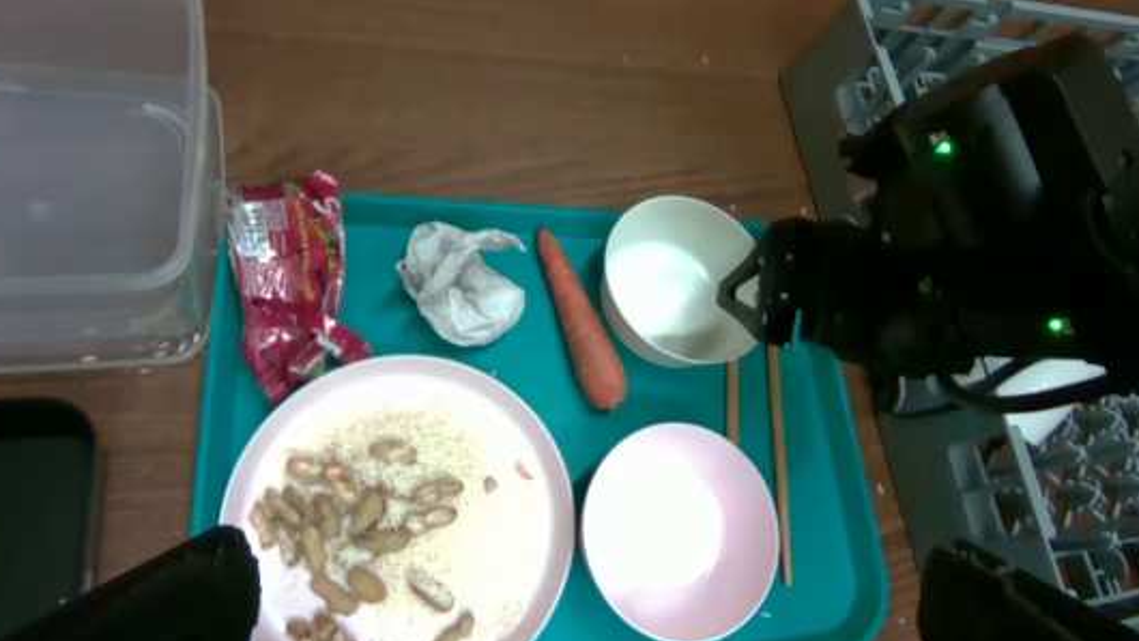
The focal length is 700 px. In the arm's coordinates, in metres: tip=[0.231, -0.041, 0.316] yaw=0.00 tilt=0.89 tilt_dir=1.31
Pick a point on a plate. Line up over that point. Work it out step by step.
Plate: at (390, 381)
Going straight down, the gripper lands at: (407, 596)
Error right in the picture ≈ -0.023 m
Error up in the picture ≈ 0.115 m
Picture right, in the arm's axes = (cos(yaw), sin(yaw)) = (cos(0.00), sin(0.00)) = (1.000, 0.000)
Picture up, in the arm's axes = (-sin(yaw), cos(yaw)) = (0.000, 1.000)
Move = error right * picture right + error up * picture up = -0.023 * (1.000, 0.000) + 0.115 * (0.000, 1.000) = (-0.023, 0.115) m
New position = tip + move = (0.231, -0.041) + (-0.023, 0.115) = (0.208, 0.074) m
Distance to move = sqrt((-0.023)^2 + 0.115^2) = 0.117 m
Lined up before the move (within 0.02 m)? 0.117 >= 0.02, so no
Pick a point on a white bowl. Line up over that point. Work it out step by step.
White bowl: at (682, 244)
Going straight down, the gripper lands at: (407, 596)
Error right in the picture ≈ 0.158 m
Error up in the picture ≈ 0.228 m
Picture right, in the arm's axes = (cos(yaw), sin(yaw)) = (cos(0.00), sin(0.00)) = (1.000, 0.000)
Picture up, in the arm's axes = (-sin(yaw), cos(yaw)) = (0.000, 1.000)
Move = error right * picture right + error up * picture up = 0.158 * (1.000, 0.000) + 0.228 * (0.000, 1.000) = (0.158, 0.228) m
New position = tip + move = (0.231, -0.041) + (0.158, 0.228) = (0.389, 0.187) m
Distance to move = sqrt(0.158^2 + 0.228^2) = 0.277 m
Lined up before the move (within 0.02 m)? 0.277 >= 0.02, so no
